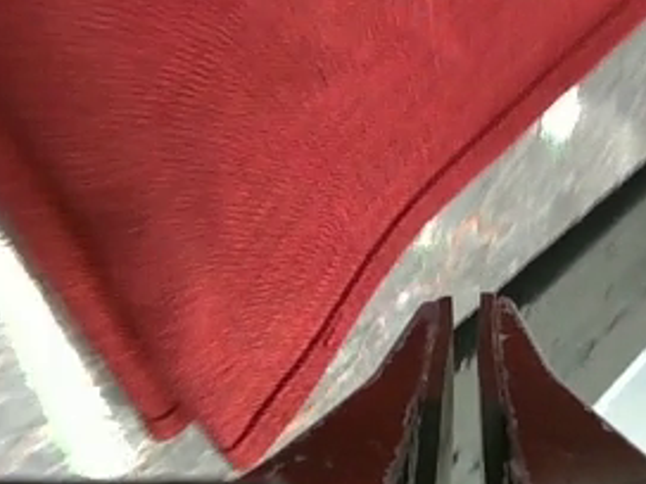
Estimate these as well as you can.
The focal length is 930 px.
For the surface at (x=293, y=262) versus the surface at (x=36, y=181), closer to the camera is the surface at (x=36, y=181).
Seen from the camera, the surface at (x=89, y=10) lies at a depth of 14.9 cm.
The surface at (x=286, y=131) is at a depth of 19.2 cm.
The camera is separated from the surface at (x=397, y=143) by 22.2 cm.
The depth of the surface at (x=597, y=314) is 37.9 cm.
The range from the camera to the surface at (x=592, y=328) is 38.3 cm.
